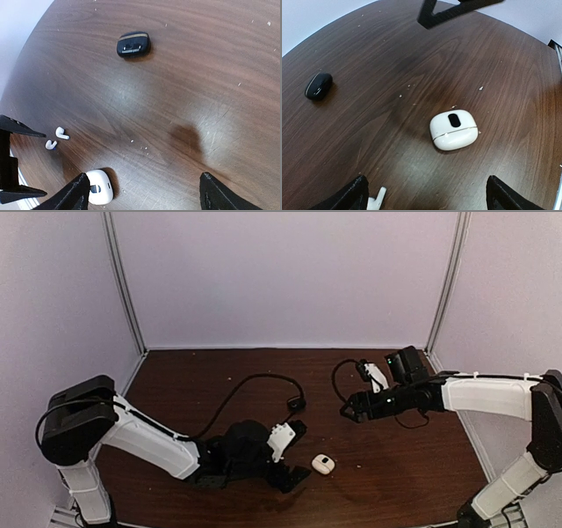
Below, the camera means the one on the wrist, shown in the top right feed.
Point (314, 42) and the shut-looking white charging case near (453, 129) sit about 43.4 cm from each other.
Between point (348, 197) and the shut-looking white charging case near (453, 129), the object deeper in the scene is the shut-looking white charging case near (453, 129).
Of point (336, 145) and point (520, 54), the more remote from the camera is point (520, 54).
